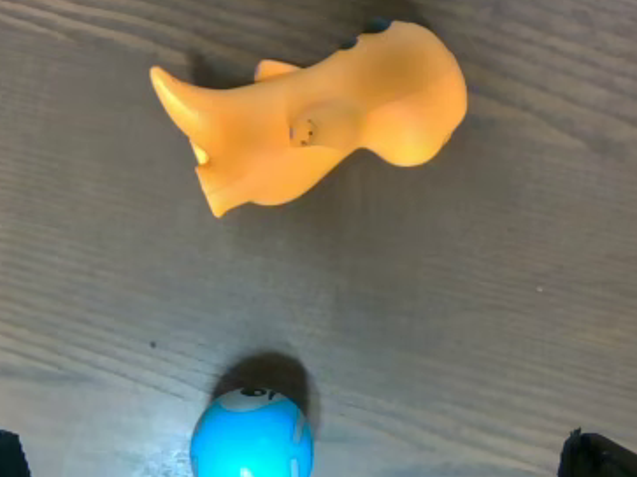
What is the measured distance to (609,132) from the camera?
1.091ft

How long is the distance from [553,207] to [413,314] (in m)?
0.099

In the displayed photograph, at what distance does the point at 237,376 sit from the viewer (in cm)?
30.4

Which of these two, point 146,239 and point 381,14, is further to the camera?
point 381,14

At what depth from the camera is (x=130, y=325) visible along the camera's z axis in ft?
0.992

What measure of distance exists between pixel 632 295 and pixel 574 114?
106 mm

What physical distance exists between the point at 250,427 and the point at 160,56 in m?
0.206

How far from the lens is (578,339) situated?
320mm

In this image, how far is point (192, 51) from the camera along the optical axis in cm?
31.9

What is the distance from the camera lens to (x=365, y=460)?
12.01 inches

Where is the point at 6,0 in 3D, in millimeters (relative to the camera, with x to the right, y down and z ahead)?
(-176, -134, 314)

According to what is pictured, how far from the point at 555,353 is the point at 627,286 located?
0.182 ft

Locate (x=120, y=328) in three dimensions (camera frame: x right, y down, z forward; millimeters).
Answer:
(-108, 49, 302)

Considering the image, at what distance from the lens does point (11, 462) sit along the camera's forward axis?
0.087 meters

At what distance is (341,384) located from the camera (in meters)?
0.308

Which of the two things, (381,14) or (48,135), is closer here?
(48,135)

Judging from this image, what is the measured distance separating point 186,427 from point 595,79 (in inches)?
11.80

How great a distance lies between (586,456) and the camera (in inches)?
3.50

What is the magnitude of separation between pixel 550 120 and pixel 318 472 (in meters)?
0.234

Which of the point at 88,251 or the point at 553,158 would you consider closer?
the point at 88,251

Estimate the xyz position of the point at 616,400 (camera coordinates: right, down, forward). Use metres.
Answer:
(0.164, 0.090, 0.318)
